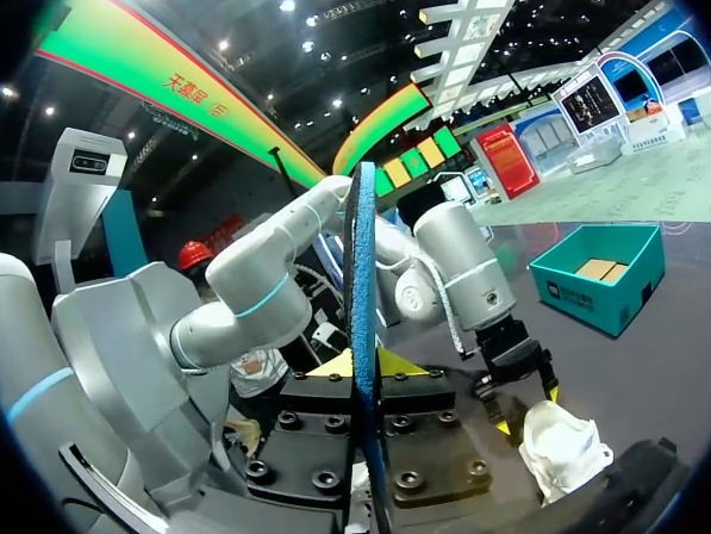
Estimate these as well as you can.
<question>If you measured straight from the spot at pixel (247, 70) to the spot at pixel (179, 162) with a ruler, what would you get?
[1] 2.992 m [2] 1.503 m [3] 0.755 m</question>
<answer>[1] 2.992 m</answer>
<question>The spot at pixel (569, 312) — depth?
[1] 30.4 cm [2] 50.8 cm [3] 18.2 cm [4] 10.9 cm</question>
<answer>[2] 50.8 cm</answer>
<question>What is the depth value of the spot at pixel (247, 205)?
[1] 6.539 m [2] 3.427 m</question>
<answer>[1] 6.539 m</answer>
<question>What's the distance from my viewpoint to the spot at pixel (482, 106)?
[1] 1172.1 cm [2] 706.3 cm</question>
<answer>[2] 706.3 cm</answer>
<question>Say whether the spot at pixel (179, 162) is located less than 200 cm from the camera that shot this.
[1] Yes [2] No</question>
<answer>[2] No</answer>
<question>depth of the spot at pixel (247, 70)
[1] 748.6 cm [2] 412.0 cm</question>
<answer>[2] 412.0 cm</answer>
